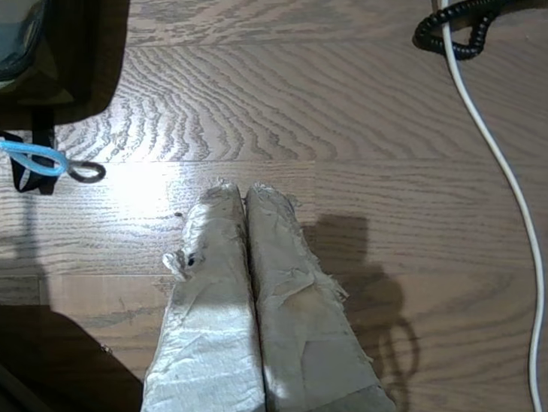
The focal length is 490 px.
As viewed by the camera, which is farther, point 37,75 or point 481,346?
point 481,346

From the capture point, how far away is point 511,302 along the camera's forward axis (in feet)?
1.978

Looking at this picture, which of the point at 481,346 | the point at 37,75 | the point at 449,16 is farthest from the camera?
the point at 481,346

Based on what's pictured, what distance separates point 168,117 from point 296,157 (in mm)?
153

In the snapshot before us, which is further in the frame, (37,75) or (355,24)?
(355,24)

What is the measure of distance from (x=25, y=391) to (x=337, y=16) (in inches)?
19.56

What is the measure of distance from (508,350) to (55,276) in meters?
0.542

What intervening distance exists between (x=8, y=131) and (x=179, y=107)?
0.199 metres

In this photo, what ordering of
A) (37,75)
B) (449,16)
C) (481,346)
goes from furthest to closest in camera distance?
(481,346) → (449,16) → (37,75)

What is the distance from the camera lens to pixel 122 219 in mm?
544

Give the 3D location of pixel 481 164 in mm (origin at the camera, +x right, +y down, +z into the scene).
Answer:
(231, -46, 590)

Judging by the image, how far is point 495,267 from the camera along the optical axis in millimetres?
598

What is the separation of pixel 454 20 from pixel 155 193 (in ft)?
1.232

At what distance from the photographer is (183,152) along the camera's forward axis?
0.550 metres

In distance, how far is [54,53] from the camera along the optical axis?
0.405 m

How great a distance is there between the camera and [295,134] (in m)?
0.564

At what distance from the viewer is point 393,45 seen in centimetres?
57.3

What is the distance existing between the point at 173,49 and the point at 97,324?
0.331 m

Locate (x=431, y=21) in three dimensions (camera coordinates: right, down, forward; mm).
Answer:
(161, -192, 543)

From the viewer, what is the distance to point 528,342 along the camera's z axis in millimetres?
609

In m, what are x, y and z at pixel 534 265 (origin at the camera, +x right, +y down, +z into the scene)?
(0.297, 0.070, 0.603)

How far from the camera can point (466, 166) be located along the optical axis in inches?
23.16
